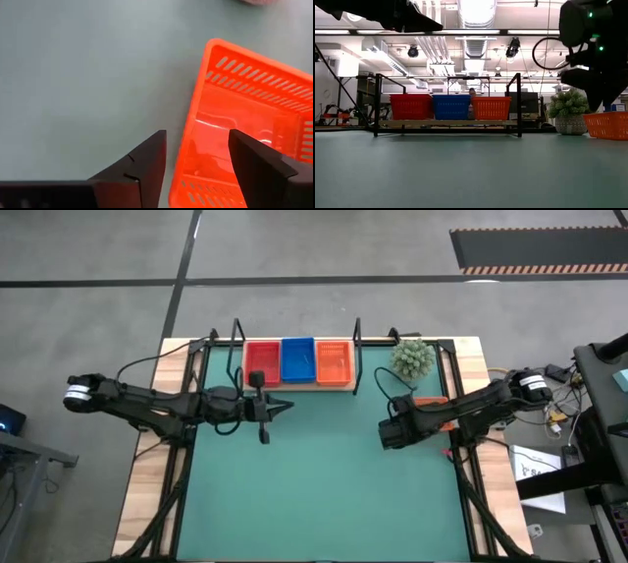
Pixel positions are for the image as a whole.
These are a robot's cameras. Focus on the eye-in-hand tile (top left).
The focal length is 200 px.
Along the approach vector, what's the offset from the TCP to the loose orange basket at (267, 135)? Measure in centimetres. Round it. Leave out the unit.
7
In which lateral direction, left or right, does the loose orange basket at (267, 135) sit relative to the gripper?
right
